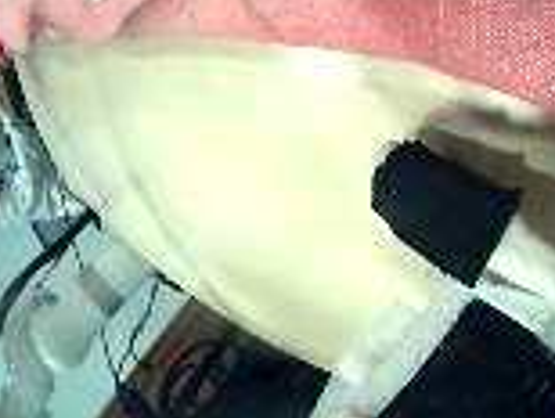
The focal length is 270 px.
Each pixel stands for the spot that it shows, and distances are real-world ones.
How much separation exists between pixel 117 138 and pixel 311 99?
0.155m

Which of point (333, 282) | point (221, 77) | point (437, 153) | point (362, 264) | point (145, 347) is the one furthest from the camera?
point (145, 347)

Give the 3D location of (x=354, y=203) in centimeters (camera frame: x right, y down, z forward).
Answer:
(2.1, -0.1, 7.5)

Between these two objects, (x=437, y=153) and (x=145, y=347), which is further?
(x=145, y=347)

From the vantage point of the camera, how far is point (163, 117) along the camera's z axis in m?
0.108

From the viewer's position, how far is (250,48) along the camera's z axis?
0.060m

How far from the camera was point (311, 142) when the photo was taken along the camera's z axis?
69 millimetres

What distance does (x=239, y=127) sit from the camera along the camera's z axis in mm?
83

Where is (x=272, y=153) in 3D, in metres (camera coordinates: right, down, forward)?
(-0.002, -0.016, 0.081)

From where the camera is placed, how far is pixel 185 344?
170.8cm

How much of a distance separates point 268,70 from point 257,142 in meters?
0.024

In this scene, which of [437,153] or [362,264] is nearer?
[437,153]

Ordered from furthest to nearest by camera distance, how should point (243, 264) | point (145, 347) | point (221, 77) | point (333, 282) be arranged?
1. point (145, 347)
2. point (243, 264)
3. point (333, 282)
4. point (221, 77)

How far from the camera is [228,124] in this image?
8.5 centimetres

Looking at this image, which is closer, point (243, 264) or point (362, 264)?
point (362, 264)

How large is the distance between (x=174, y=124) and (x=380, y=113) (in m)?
0.084

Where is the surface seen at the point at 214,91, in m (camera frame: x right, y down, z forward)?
(-0.020, -0.034, 0.079)

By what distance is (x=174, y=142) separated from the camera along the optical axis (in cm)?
11.5

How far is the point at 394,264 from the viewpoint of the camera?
0.084 m

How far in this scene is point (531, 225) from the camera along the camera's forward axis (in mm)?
45

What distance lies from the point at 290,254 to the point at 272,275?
0.036 m

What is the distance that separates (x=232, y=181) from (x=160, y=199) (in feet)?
0.313

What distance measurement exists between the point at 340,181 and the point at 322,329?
0.447 ft
